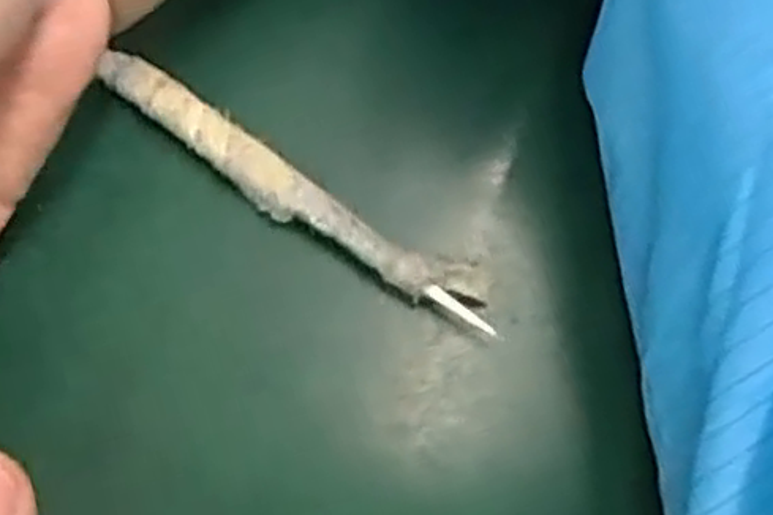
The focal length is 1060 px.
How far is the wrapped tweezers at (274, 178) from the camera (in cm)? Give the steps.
Edges: (98, 68), (493, 323)
Actual span across the view ≈ 12.3 cm
Span in pixels = √((493 - 98)² + (323 - 68)²) = 470 px
Depth = focal length × actual span / span in pixels = 1060 × 12.3 / 470 = 27.7 cm
